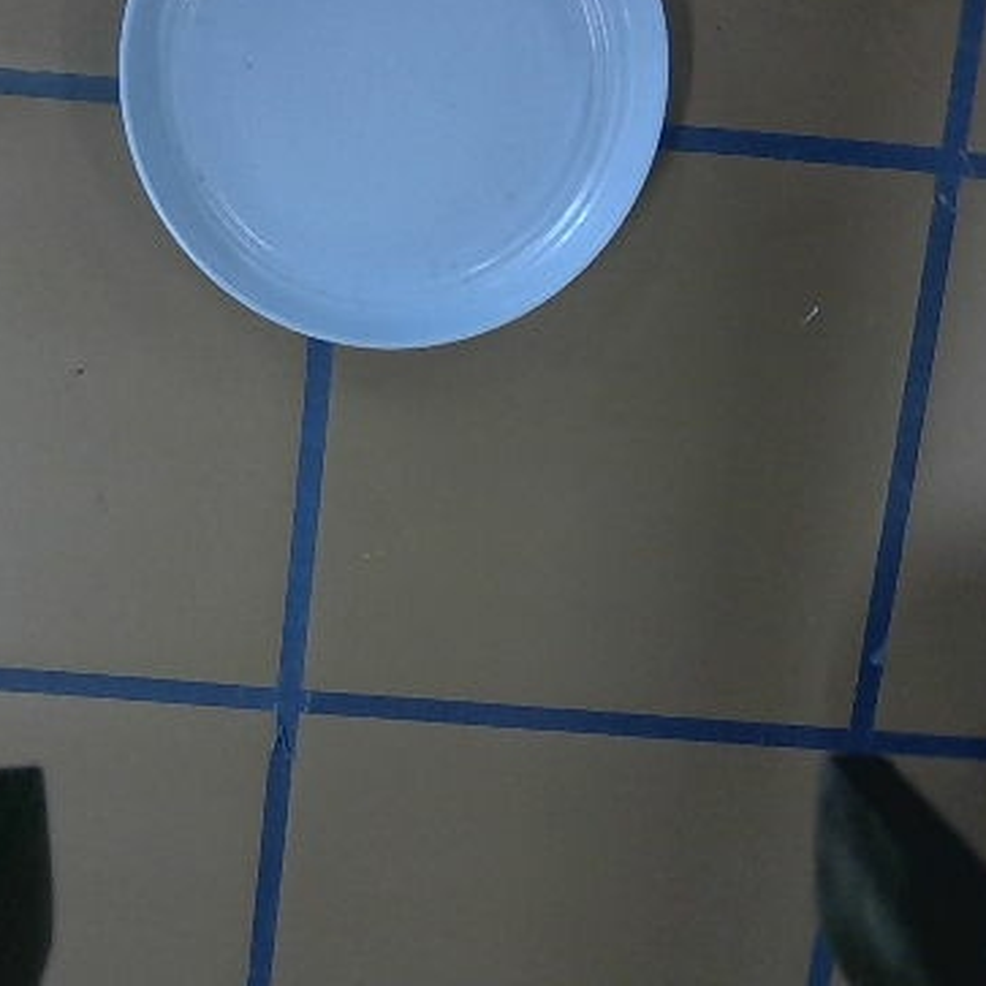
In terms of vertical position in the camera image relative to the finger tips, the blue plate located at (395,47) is further up.
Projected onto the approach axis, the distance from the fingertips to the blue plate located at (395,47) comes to 336 mm.
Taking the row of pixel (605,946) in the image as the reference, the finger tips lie above it.
